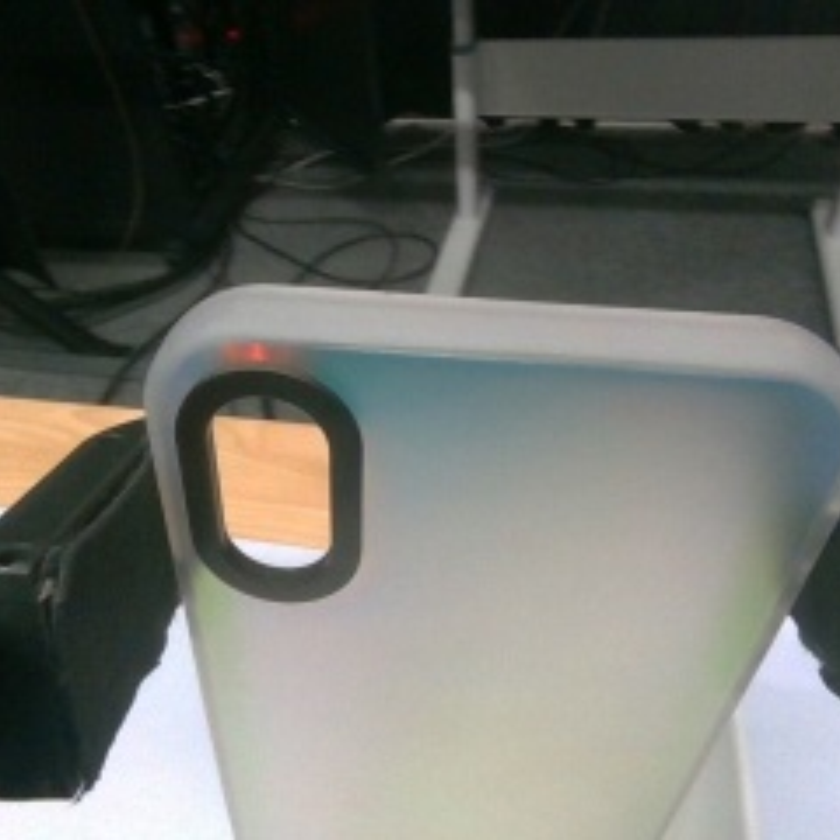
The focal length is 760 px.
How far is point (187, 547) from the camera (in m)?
0.078
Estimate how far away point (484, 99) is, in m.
1.517
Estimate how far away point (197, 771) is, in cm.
28.7
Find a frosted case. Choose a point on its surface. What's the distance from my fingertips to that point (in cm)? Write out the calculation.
Where the fingertips would meet: pixel (457, 476), depth ≈ 11.2 cm
Frosted case: pixel (498, 593), depth ≈ 7.9 cm
Ahead = object depth - fingertip depth = 7.9 - 11.2 = -3.3 cm
Right of the fingertips ≈ 0.2 cm
Down from the fingertips ≈ 1.0 cm
Distance = sqrt(ahead^2 + right^2 + down^2) = sqrt((-3.3)^2 + 0.2^2 + 1.0^2) = 3.5 cm
